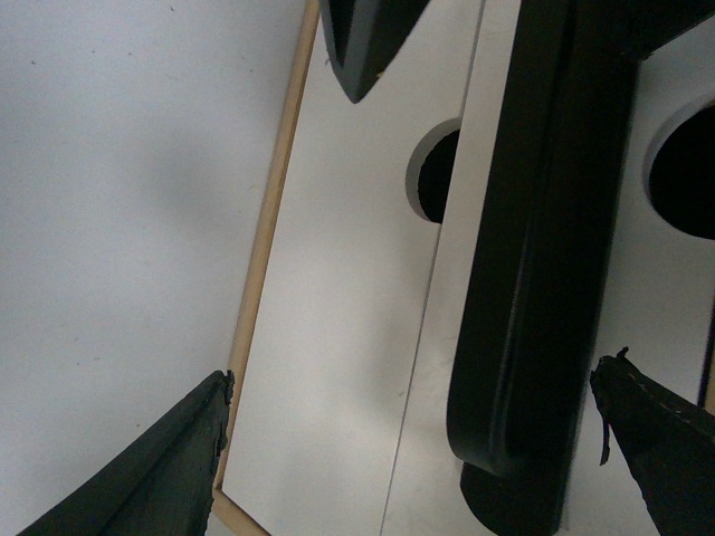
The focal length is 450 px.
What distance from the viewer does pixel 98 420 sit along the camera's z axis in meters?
0.205

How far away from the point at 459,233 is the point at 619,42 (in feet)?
0.231

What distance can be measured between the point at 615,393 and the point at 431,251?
0.077m

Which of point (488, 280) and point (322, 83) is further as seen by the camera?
point (322, 83)

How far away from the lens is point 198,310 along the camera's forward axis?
0.238 metres

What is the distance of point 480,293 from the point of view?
0.103 meters

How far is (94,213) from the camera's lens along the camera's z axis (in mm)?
198

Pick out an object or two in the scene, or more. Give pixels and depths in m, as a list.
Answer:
- drawer (637, 303): 0.113 m

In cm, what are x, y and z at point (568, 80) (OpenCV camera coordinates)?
(4.9, -4.5, 10.2)

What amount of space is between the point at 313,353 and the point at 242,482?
3.09 inches

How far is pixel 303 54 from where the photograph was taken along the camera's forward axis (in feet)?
0.835

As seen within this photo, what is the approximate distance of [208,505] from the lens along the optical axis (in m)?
0.090

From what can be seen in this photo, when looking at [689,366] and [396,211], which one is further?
[396,211]

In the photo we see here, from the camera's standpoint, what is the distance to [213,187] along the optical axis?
238 mm

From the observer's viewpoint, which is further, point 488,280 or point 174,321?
point 174,321

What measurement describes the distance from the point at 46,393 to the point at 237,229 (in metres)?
0.118

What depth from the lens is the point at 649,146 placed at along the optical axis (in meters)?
0.117

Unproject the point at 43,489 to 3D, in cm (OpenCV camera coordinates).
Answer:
(-13.7, 9.4, 19.1)
